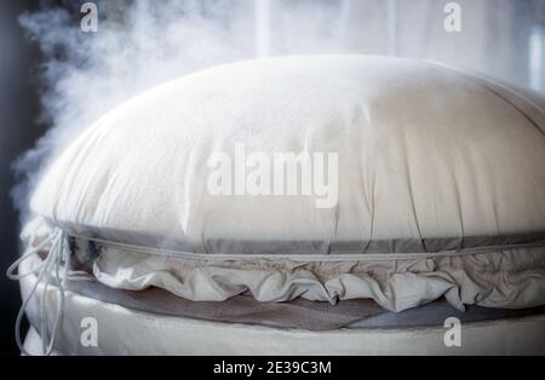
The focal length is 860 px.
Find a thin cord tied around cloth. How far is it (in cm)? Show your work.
Location: (45, 278)
Edges: (30, 355), (56, 229)
Apparent size = sqrt((56 - 30)^2 + (355 - 229)^2) = 129 px
Actual size ≈ 19.0 cm
Distance = focal length * actual size / apparent size = 860 * 19.0 / 129 = 126.7 cm
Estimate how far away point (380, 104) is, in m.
1.18
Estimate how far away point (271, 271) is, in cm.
113.1
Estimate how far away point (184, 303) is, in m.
1.16
